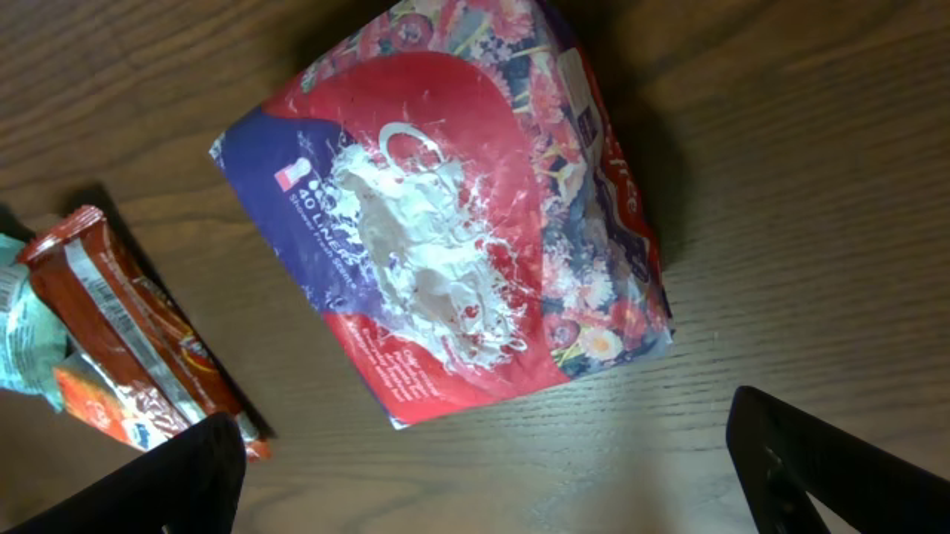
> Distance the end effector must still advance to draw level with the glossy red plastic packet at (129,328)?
approx. 144 mm
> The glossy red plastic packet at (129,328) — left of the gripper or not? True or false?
true
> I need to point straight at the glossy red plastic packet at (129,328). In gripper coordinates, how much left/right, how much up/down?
183 mm to the left / 65 mm down
